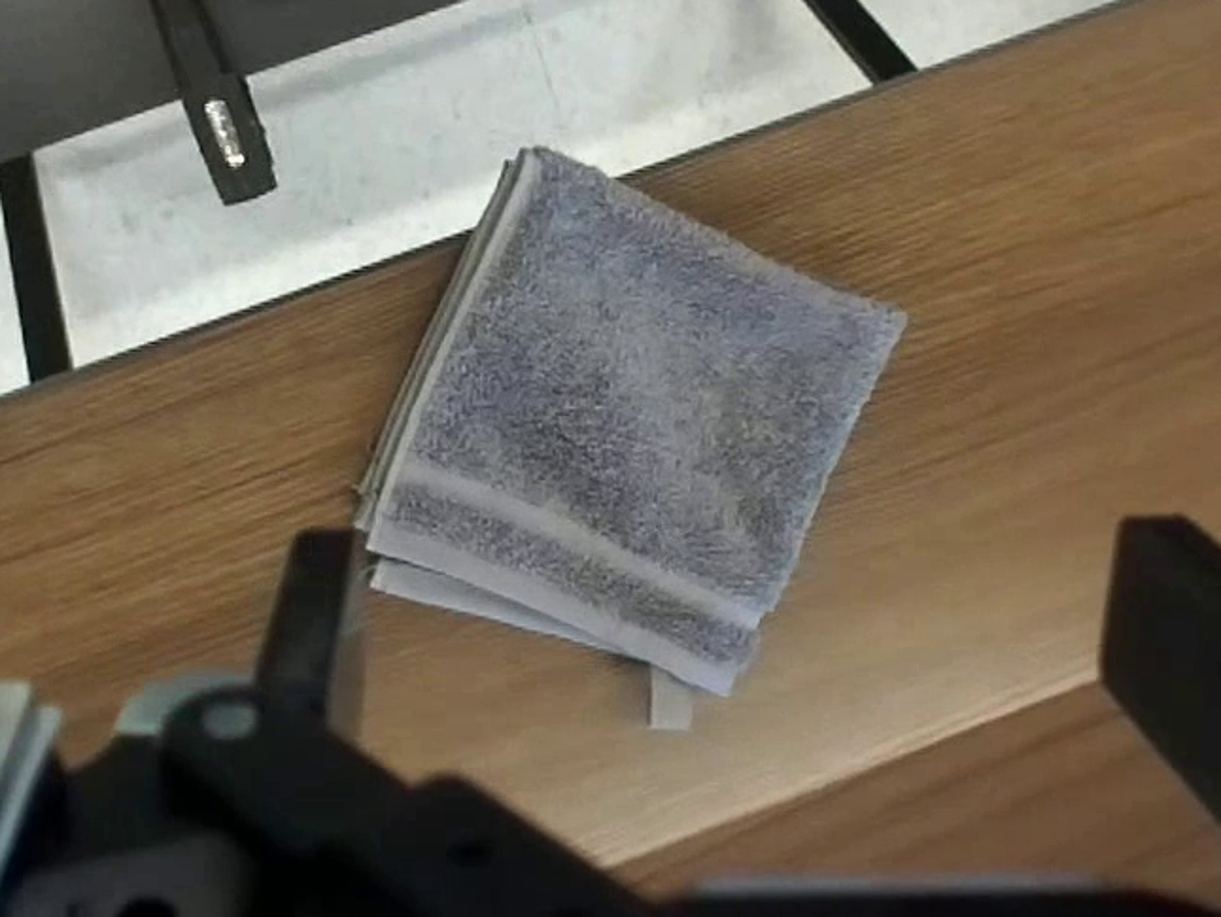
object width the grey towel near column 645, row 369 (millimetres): 181
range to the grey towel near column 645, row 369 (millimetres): 556
